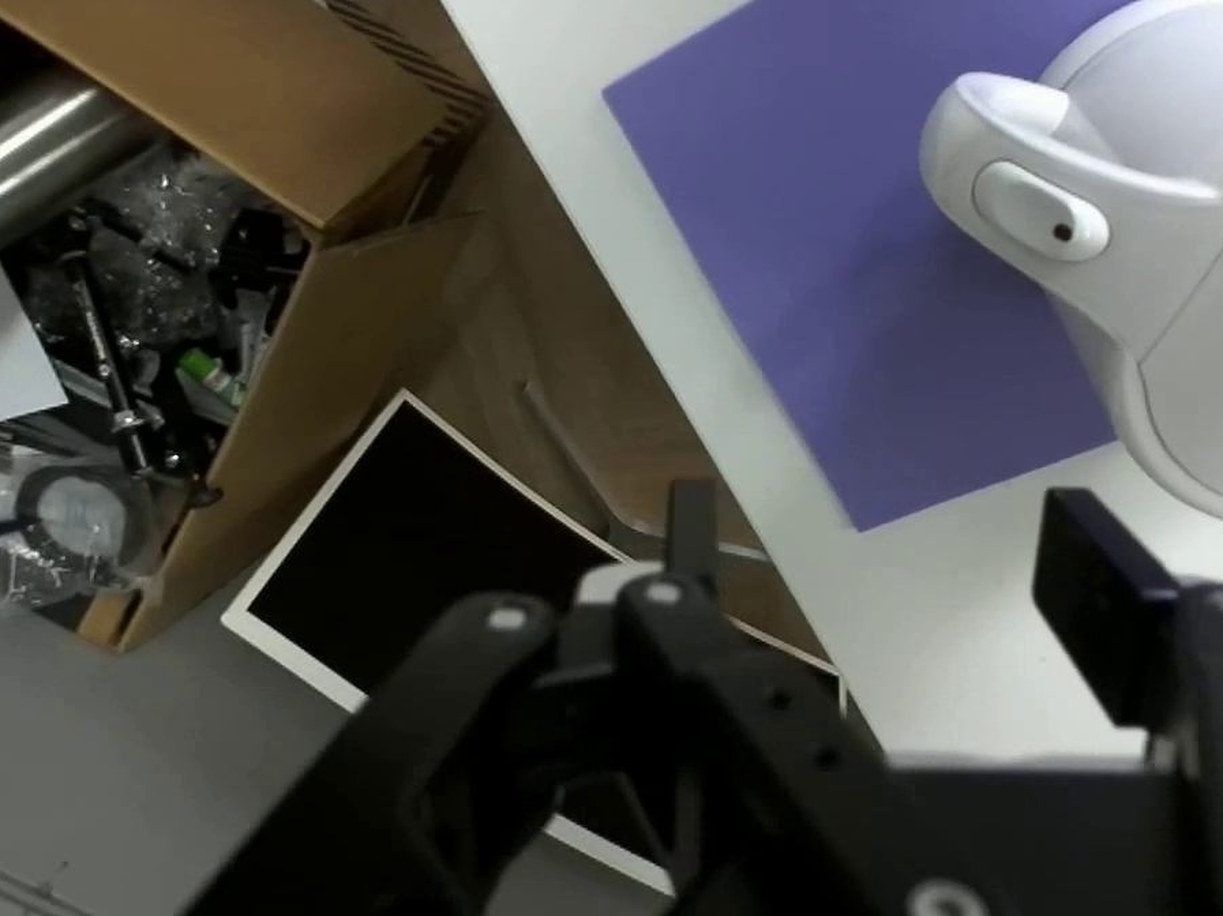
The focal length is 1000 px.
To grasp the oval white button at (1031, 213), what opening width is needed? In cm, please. 1.7 centimeters
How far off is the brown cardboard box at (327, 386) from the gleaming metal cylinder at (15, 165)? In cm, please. 31.8 centimeters
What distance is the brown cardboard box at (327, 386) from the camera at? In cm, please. 98.7 centimeters
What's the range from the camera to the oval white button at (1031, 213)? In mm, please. 266 millimeters
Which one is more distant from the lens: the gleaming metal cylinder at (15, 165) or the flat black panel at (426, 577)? the flat black panel
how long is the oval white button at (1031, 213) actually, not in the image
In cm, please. 3.9 centimeters
